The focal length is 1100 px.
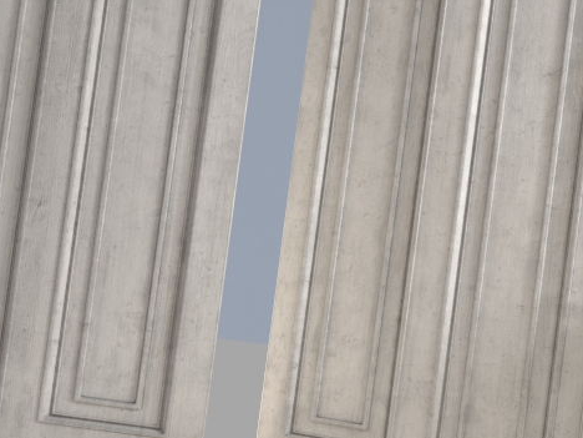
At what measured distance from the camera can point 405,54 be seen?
3.52 meters

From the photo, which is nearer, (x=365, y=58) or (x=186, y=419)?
(x=186, y=419)

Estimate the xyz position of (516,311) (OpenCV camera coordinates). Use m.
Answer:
(0.67, 0.27, 3.25)

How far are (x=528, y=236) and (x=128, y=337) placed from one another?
1.22m

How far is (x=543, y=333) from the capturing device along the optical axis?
10.5ft

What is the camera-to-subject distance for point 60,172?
3.26m

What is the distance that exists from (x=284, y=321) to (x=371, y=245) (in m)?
0.38

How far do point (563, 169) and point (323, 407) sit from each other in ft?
3.45

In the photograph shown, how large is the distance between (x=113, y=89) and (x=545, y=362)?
1.50 meters

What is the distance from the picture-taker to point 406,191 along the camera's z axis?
3453 mm

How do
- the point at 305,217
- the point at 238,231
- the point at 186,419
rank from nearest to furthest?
the point at 186,419
the point at 305,217
the point at 238,231

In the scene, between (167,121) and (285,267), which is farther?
(285,267)

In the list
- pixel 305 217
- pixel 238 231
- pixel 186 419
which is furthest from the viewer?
pixel 238 231

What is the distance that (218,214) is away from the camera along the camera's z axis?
3223mm

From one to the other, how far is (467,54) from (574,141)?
1.43 ft

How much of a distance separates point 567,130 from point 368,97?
658mm

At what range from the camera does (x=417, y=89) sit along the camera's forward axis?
3483 millimetres

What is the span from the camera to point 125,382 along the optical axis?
3216 millimetres

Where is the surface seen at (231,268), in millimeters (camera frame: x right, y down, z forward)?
(-2440, 2033, 44919)

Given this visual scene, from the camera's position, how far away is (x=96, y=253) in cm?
324

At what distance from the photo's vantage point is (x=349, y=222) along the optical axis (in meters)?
3.53

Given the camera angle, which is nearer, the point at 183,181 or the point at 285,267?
the point at 183,181

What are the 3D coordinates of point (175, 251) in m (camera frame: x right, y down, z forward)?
(-0.34, 0.10, 3.24)
